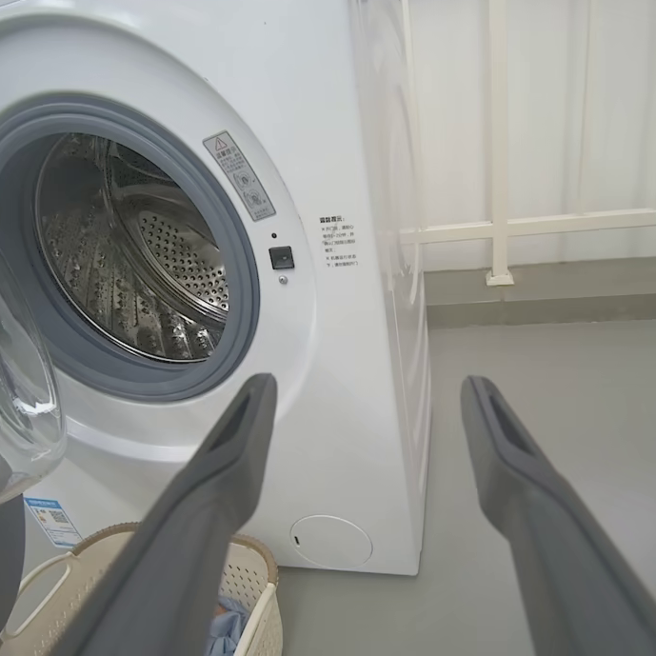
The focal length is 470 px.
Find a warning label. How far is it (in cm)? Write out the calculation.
Location: (222, 148)
Edges: (214, 135), (267, 216)
Apparent span = sqrt((267 - 214)**2 + (216 - 135)**2) = 97 px
Actual span ~ 8.0 cm
Distance from the camera = focal length * actual span / apparent span = 470 * 8.0 / 97 = 38.8 cm
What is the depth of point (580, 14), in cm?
96.2
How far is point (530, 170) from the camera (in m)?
1.128
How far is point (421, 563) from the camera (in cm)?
61.5
